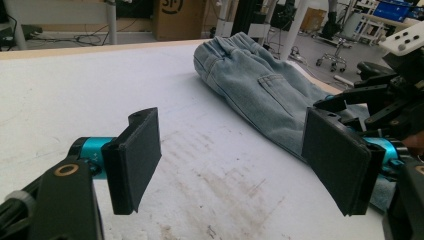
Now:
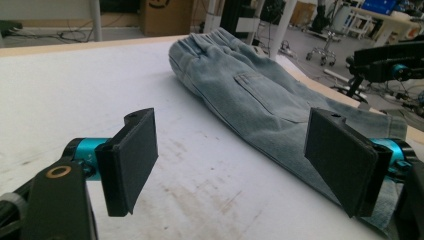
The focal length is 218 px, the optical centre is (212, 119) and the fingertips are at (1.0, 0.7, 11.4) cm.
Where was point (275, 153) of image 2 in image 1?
[294, 147]
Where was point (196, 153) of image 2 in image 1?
[222, 145]
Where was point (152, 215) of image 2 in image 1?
[188, 195]
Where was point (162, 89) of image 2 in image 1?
[187, 88]
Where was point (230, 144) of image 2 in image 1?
[252, 138]
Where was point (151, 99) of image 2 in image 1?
[177, 97]
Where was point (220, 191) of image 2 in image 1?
[246, 178]
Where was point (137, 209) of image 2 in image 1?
[175, 190]
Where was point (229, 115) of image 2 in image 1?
[251, 113]
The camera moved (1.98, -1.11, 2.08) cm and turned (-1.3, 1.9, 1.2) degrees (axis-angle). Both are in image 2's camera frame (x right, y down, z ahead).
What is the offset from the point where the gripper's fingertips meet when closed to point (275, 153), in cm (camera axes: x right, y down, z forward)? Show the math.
In image 1: (294, 147)
Lens distortion: small
Without the rotation = (294, 147) rotated by (1.3, -1.9, -1.2) degrees = (286, 140)
Disparity in y = 140 - 153 = -13 px
Pixels from centre = 140 - 119 = 21 px
Depth = (focal length * move down - pixels from centre * move ahead) / disparity = (218 * (-1.11) - 21 * 2.08) / (-13) = (-241.98 - 43.68) / (-13) = -285.66 / (-13) = 22.0 cm
Right of the camera = (x - centre x) * depth / focal length = (275 - 212) * 22.0 / 218 = 6.4 cm
Down from the camera = (y - centre y) * depth / focal length = (153 - 119) * 22.0 / 218 = 3.4 cm
Offset = (right, down, depth) - fingertips = (6.4, 3.4, 22.0) - (1.0, 0.7, 11.4) = (5.4, 2.7, 10.6) cm
Between the fingers? no
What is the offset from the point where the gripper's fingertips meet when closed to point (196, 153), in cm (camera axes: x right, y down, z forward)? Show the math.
In image 1: (222, 145)
Lens distortion: small
Without the rotation = (222, 145) rotated by (1.3, -1.9, -1.2) degrees = (215, 140)
Disparity in x = 215 - 196 = 19 px
Pixels from centre = 215 - 212 = 3 px
Depth = (focal length * move right - pixels from centre * move ahead) / disparity = (218 * 1.98 - 3 * 2.08) / 19 = (431.64 - 6.24) / 19 = 425.4 / 19 = 22.4 cm
Right of the camera = (x - centre x) * depth / focal length = (196 - 212) * 22.4 / 218 = -1.6 cm
Down from the camera = (y - centre y) * depth / focal length = (153 - 119) * 22.4 / 218 = 3.5 cm
Offset = (right, down, depth) - fingertips = (-1.6, 3.5, 22.4) - (1.0, 0.7, 11.4) = (-2.6, 2.8, 11.0) cm
Between the fingers? no
